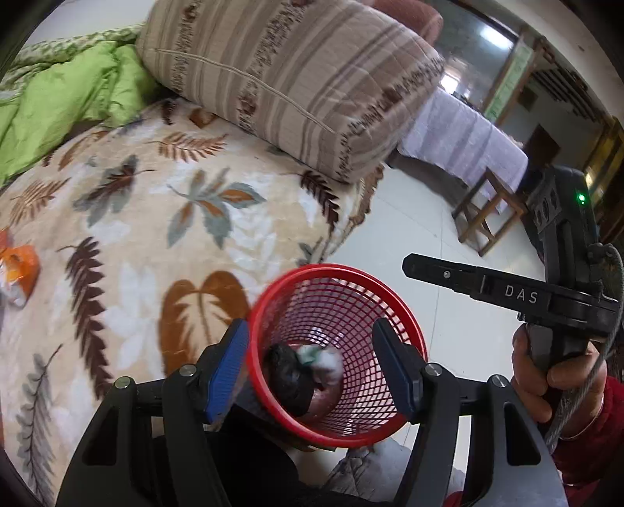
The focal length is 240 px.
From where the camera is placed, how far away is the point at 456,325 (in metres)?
0.893

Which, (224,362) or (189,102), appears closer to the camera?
(224,362)

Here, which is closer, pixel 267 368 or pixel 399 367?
pixel 399 367

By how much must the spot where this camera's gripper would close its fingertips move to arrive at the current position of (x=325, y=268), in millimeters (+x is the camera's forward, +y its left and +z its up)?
(152, -17, 25)

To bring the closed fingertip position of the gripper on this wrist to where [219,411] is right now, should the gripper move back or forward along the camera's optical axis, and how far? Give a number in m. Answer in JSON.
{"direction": "back", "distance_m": 0.064}

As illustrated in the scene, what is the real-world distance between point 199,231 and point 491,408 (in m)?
0.303

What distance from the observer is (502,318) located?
102.4 cm

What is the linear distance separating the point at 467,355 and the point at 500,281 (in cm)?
98.1

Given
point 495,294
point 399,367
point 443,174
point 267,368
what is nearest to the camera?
point 399,367

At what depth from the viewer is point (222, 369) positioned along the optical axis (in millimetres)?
79

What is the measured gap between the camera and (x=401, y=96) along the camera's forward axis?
0.284 metres

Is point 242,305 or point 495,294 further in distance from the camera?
point 242,305

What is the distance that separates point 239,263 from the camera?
0.869 feet

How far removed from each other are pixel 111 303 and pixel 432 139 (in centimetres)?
188.0

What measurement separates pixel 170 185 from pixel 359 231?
900 mm

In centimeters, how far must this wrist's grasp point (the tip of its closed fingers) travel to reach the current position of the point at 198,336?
13.4

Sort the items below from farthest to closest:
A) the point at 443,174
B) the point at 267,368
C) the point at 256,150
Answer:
1. the point at 443,174
2. the point at 256,150
3. the point at 267,368

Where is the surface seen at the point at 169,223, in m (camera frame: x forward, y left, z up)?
(0.259, 0.177, 0.045)

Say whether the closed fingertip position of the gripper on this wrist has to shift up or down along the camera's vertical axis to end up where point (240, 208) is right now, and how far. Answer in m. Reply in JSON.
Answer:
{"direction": "up", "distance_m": 0.106}

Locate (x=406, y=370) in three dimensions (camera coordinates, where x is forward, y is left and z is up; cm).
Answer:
(7.5, -3.4, -4.0)

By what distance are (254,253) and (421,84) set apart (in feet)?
1.167

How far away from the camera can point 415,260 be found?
16.6cm

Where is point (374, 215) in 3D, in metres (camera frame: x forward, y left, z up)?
(1.209, -0.329, 0.233)

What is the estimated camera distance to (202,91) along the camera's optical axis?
423 millimetres

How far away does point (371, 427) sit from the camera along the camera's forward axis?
205mm

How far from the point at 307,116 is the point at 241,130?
8.50 inches

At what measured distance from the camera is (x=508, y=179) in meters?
1.277
